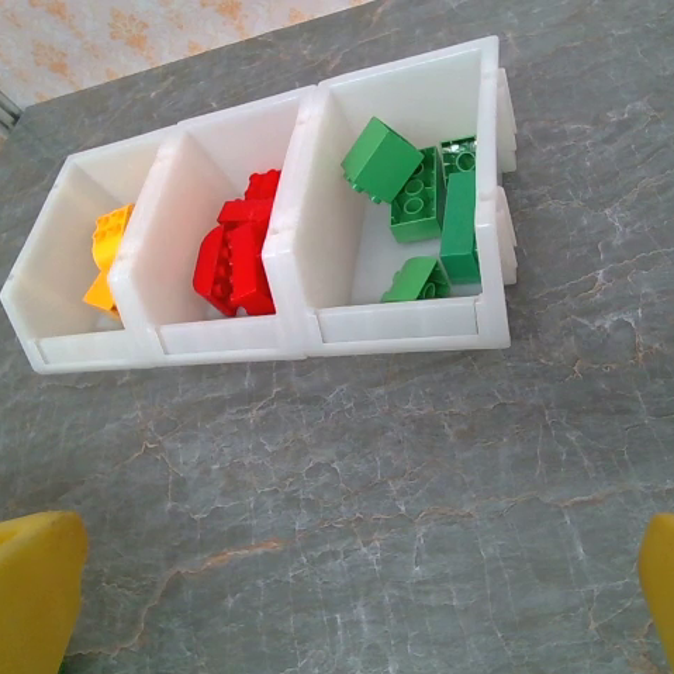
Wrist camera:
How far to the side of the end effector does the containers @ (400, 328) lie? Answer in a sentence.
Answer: The sideways correction needed to align the end effector with the containers is 2.0 cm to the right.
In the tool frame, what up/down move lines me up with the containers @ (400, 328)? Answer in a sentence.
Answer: The gripper's vertical error to the containers @ (400, 328), expressed in its own frame, is 5.7 cm down.
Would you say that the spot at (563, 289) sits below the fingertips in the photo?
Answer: No.
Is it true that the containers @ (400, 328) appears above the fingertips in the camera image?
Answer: Yes.
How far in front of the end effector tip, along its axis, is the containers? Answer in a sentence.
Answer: The fingertips would draw even with the containers after a forward move of 20.3 cm.
